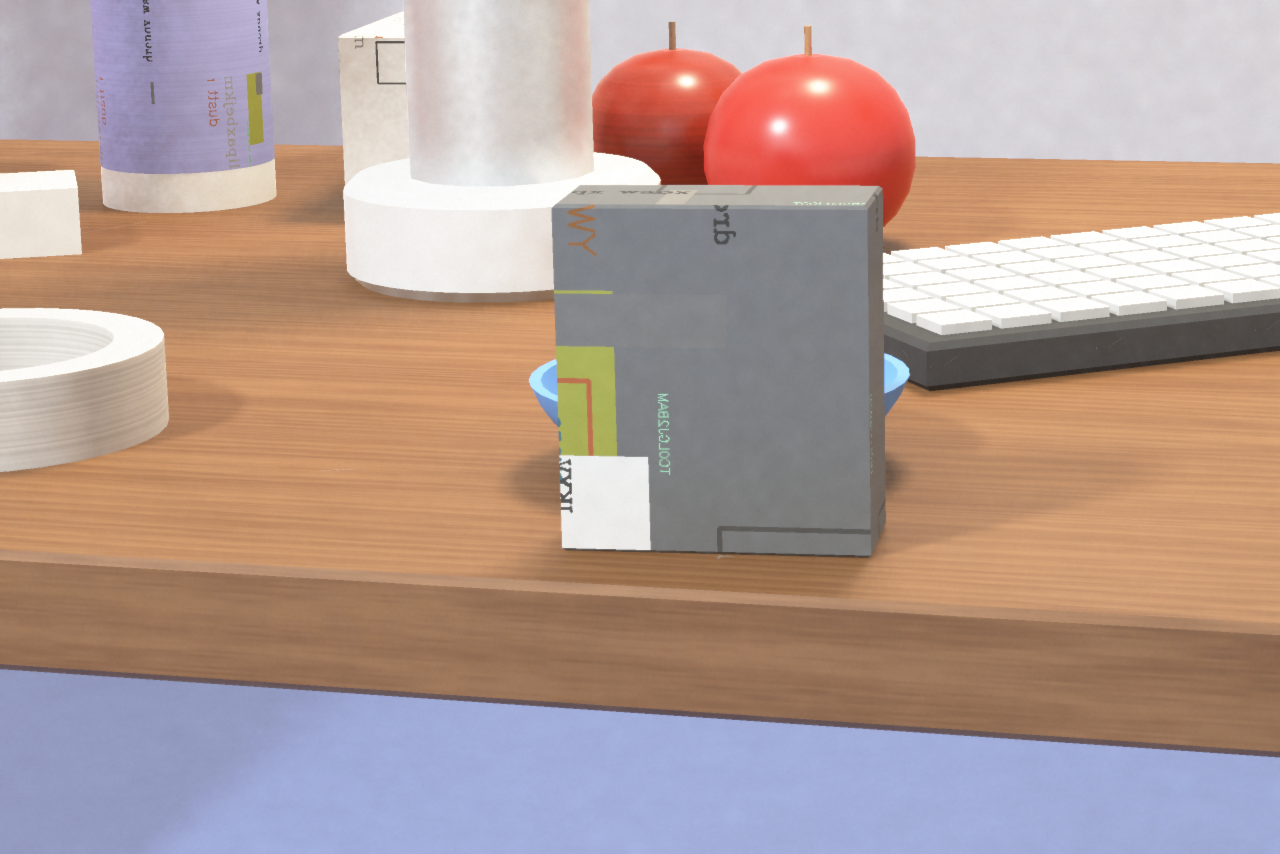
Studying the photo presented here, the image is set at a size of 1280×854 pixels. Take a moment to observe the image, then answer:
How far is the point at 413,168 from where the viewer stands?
43.72 inches

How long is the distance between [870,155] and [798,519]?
370 mm

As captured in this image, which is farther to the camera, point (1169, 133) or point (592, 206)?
point (1169, 133)

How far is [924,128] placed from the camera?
3.560m

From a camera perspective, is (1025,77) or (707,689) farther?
(1025,77)

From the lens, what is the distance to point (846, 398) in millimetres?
763

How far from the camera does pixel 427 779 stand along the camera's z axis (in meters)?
3.403

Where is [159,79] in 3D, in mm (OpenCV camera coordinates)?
(-181, -131, 1261)

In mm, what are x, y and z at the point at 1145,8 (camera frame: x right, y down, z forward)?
(522, -432, 3455)

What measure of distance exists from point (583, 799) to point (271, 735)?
40.5 cm

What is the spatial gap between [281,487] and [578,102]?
288 millimetres

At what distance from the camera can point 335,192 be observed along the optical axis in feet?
4.300

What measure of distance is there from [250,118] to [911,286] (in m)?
0.366

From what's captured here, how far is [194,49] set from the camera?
1.259 metres

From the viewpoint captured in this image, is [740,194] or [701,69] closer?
[740,194]

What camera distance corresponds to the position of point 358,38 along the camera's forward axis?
1219mm

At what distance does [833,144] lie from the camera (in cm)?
111.7
